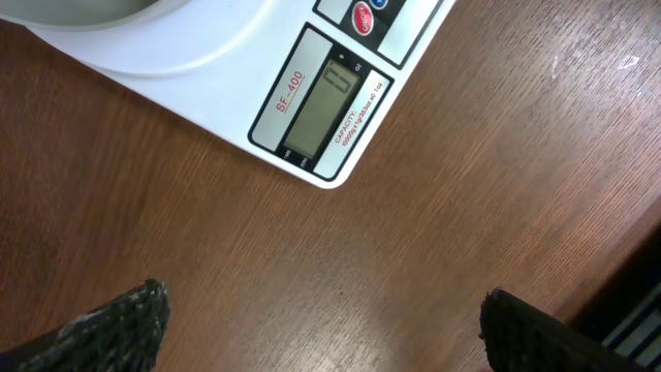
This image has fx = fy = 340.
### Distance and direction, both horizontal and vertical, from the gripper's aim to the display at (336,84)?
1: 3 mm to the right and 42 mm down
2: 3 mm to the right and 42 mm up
2

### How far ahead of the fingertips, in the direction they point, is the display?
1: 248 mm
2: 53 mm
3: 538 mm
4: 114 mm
4

